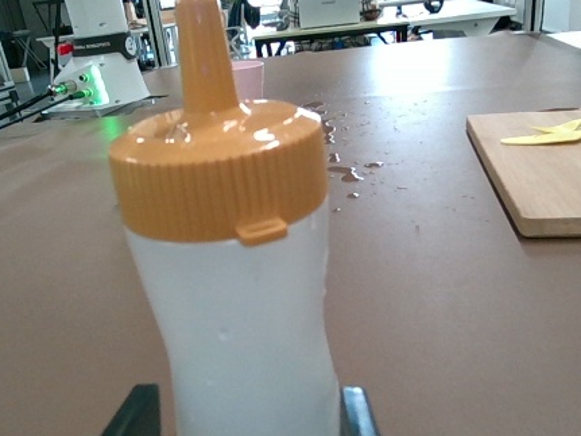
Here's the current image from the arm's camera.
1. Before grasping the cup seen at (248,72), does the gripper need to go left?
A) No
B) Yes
B)
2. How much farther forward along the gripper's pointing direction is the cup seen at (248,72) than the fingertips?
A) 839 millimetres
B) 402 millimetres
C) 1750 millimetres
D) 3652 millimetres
B)
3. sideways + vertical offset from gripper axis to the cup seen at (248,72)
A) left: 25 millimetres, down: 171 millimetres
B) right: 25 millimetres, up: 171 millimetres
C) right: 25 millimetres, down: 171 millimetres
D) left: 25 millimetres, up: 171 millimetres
D)
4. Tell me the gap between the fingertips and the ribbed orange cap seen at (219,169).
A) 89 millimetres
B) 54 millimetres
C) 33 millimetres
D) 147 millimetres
A)
